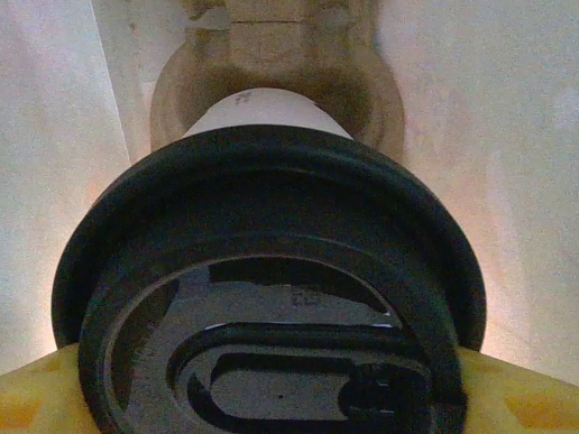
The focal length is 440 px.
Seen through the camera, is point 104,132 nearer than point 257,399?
No

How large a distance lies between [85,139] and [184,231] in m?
0.177

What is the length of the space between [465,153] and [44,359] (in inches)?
9.26

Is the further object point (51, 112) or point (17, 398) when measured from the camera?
point (51, 112)

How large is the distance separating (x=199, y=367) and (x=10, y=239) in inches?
8.63

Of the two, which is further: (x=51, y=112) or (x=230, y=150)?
(x=51, y=112)

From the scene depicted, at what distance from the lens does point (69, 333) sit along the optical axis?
0.288 feet

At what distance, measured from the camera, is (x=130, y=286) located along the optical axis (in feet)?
0.224

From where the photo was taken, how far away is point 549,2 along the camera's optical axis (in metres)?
0.215

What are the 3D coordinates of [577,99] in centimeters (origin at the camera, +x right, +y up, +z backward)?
(15.7, 6.5, -24.6)

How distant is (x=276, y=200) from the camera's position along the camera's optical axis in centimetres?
7.2

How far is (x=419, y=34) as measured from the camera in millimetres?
212

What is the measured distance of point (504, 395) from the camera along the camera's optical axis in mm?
72

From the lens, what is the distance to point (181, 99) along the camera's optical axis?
17.6 centimetres

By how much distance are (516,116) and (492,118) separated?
0.56 inches

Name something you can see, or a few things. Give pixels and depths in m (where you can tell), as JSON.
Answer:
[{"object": "brown cardboard carrier", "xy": [275, 30]}, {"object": "black lid", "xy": [275, 329], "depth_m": 0.075}, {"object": "white coffee cup", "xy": [254, 109]}]

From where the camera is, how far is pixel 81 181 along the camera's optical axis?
9.01 inches

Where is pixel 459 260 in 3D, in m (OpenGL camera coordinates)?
(0.032, -0.008, -0.085)
